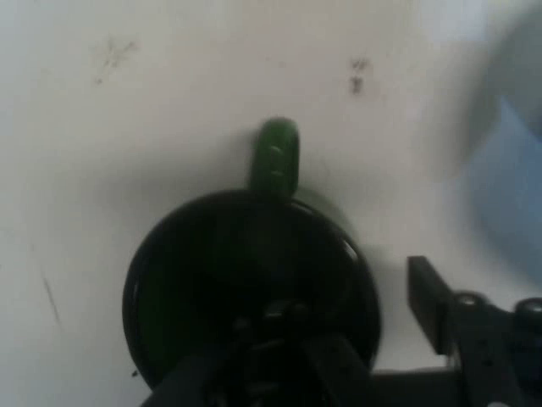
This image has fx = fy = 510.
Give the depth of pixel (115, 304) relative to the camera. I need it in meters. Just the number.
0.264
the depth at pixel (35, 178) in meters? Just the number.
0.251
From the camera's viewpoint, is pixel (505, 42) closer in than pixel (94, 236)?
yes
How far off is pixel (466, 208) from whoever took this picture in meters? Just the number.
0.225
